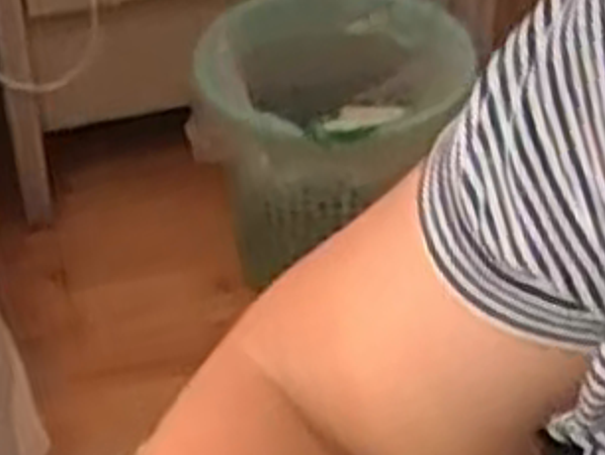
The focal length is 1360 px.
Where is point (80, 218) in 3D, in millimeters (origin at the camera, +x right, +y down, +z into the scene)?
(-227, -10, 1384)

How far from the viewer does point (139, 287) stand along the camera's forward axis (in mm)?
1351

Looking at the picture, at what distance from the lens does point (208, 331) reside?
4.383 ft

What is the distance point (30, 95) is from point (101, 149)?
0.462ft

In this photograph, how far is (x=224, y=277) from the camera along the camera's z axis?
137.2 centimetres

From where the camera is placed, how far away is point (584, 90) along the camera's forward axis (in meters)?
0.34

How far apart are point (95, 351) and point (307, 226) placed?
0.23m

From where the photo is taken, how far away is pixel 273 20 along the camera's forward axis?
1.30 m

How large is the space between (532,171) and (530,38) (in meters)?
0.04

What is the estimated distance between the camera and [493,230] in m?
0.35

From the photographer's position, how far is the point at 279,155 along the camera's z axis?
1223mm

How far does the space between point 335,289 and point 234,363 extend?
3.7cm

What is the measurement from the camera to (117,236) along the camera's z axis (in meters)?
1.38

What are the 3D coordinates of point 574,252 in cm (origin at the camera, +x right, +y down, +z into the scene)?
(6.4, 0.6, 33.3)

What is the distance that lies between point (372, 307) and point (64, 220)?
1.01 metres

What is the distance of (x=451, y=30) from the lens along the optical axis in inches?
50.49

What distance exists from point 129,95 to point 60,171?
0.371 ft

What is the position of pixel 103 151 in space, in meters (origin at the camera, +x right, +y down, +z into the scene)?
(-0.211, -0.081, 1.446)
